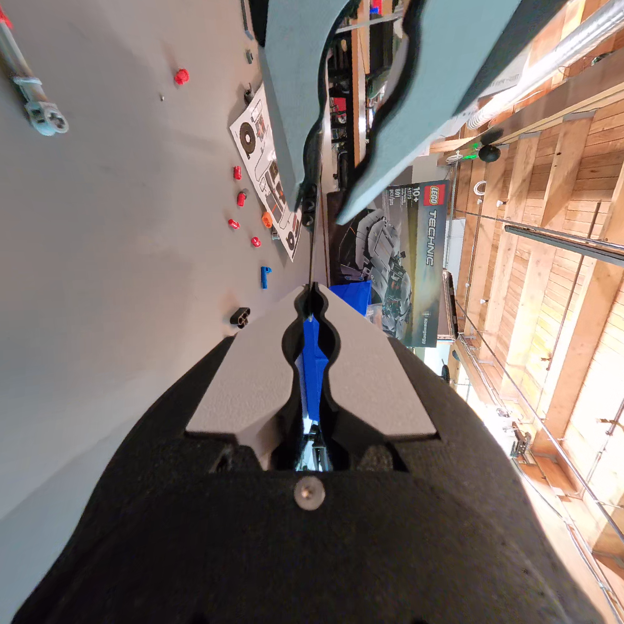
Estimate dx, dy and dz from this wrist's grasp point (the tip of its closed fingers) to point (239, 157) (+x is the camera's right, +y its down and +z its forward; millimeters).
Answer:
(-65, -124, 82)

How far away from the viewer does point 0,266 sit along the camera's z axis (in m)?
0.087

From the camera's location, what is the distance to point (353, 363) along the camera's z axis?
3.28 inches

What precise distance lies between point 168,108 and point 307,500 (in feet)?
0.678

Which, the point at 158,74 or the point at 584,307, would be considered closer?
the point at 158,74

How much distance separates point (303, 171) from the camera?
0.113 metres

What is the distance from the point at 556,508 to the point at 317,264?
4.969 m

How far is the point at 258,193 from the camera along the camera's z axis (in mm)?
264

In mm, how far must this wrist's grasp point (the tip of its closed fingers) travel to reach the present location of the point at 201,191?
111

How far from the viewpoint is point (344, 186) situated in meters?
2.709

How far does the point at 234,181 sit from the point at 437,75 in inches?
7.16

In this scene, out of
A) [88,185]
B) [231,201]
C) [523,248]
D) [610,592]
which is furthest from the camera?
[523,248]

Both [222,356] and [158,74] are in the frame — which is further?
[158,74]

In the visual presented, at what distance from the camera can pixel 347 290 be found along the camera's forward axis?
57.5 centimetres

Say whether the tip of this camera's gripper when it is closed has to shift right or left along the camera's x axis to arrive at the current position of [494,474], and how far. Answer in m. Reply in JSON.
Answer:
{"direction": "right", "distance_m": 0.039}

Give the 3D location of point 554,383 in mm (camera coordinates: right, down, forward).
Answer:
(3294, 979, 3559)

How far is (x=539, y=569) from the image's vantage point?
0.044 meters

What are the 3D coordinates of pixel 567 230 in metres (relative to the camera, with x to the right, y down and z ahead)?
(3.628, -1.157, 3.720)

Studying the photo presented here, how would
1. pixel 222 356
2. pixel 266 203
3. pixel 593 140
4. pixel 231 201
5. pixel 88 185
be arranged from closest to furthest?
pixel 222 356, pixel 88 185, pixel 231 201, pixel 266 203, pixel 593 140

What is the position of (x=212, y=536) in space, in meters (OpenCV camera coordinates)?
(-0.017, 0.038, 0.044)

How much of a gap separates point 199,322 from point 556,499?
5247 mm

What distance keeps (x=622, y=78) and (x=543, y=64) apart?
1210 mm

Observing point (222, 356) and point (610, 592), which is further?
point (610, 592)

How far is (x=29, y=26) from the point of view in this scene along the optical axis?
0.307ft

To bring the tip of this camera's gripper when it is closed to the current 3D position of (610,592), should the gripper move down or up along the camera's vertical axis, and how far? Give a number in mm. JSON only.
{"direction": "down", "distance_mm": 2871}

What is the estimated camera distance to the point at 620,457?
289.5cm

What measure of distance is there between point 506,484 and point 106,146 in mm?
187
